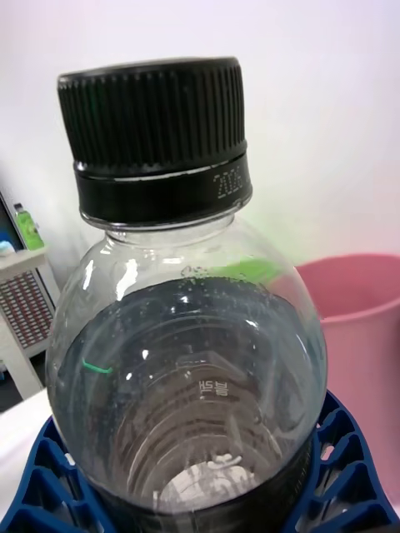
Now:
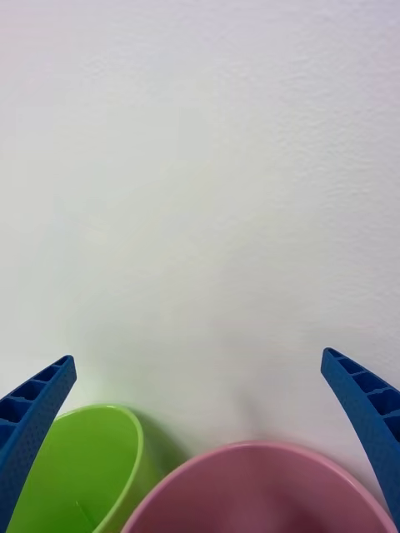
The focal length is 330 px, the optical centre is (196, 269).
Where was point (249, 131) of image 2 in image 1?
[369, 56]
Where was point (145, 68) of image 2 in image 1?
[312, 28]
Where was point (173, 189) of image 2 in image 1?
[320, 98]
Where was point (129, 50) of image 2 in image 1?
[304, 18]
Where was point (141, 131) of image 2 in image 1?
[305, 65]
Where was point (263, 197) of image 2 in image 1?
[374, 96]
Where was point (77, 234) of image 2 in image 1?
[255, 136]
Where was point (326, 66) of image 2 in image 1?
out of view
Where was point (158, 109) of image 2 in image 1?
[317, 51]
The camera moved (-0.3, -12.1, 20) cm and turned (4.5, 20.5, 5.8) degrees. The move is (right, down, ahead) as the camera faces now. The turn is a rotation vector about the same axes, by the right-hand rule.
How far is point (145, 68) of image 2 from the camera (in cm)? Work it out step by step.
In image 1: (312, 28)
Lens distortion: too large to triangulate
Estimated depth ≈ 19.8 cm
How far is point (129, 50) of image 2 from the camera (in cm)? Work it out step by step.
In image 1: (304, 18)
Lens distortion: too large to triangulate
Estimated depth ≈ 19.8 cm
